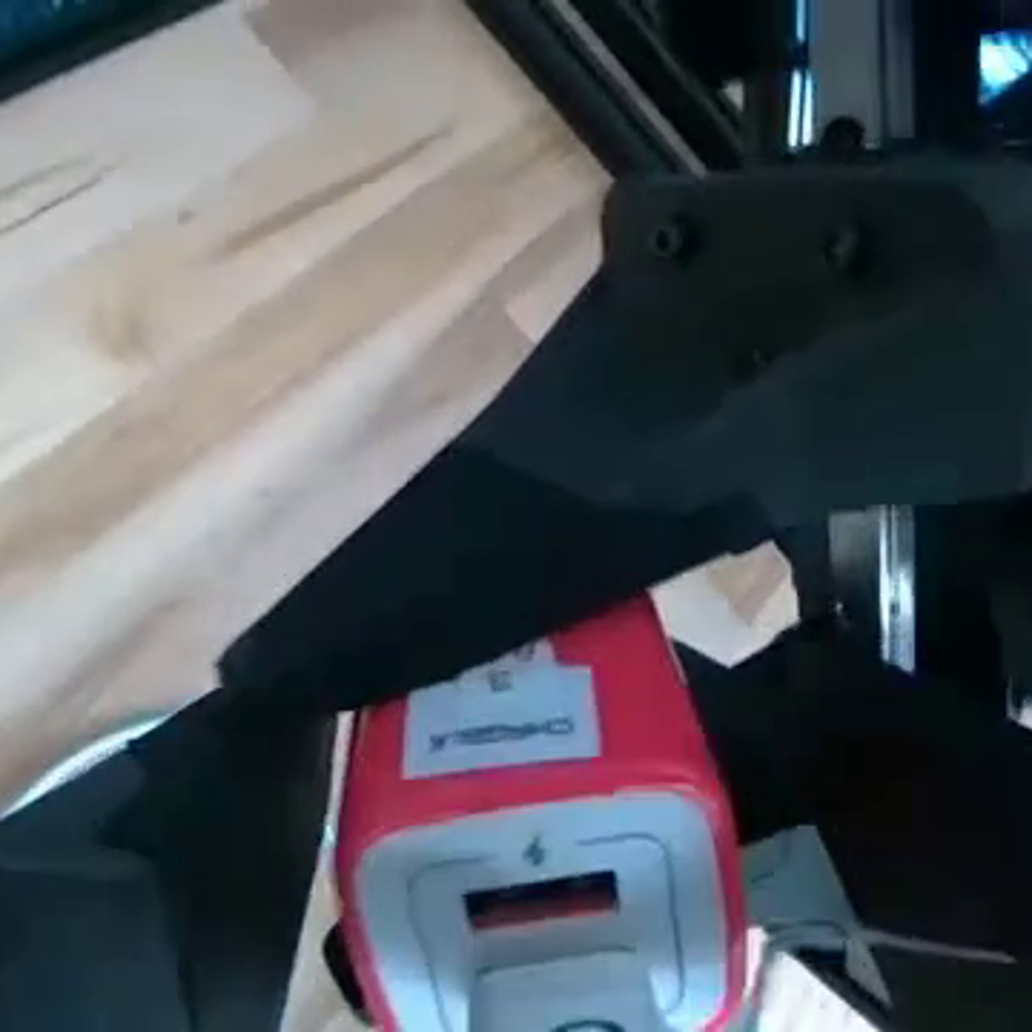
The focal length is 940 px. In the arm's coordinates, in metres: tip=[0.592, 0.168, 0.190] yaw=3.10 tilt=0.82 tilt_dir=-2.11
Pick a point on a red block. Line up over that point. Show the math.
Red block: at (528, 818)
Spot straight below the gripper: (236, 780)
Error right in the picture ≈ -0.023 m (as if seen from straight overhead; perspective puts the point's pixel right of the landing spot)
Error up in the picture ≈ -0.017 m
Picture right, in the arm's axes = (cos(yaw), sin(yaw)) = (cos(3.10), sin(3.10)) = (-0.999, 0.042)
Picture up, in the arm's axes = (-sin(yaw), cos(yaw)) = (-0.042, -0.999)
Move = error right × picture right + error up × picture up = -0.023 × (-0.999, 0.042) + (-0.017) × (-0.042, -0.999) = (0.024, 0.016) m
Goal = tip + move = (0.592, 0.168) + (0.024, 0.016) = (0.616, 0.184) m
Distance to move = √(0.024² + 0.016²) = 0.029 m
Already lined up (within 0.02 m)? 0.029 ≥ 0.02, so no
